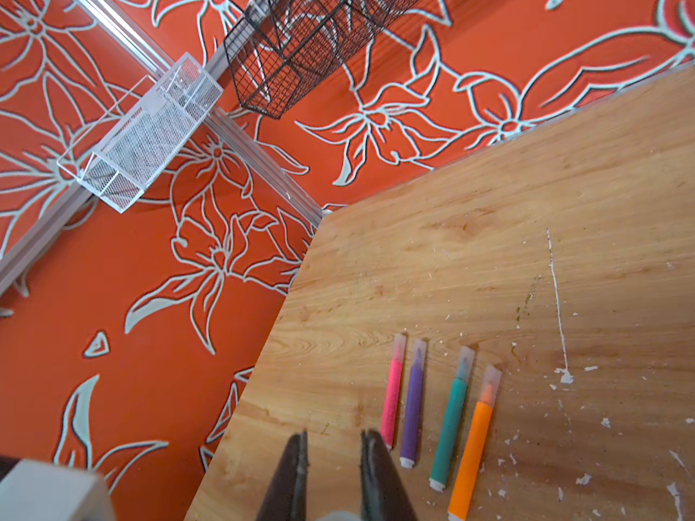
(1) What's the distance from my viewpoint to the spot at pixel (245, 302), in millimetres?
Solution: 798 mm
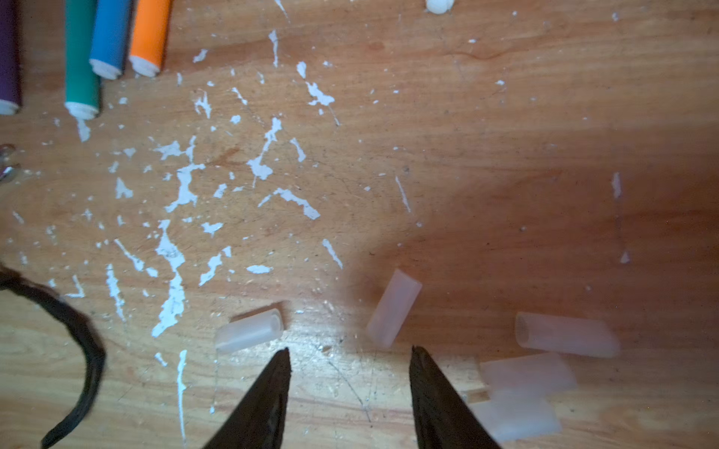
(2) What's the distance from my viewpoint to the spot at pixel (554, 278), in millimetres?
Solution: 127 mm
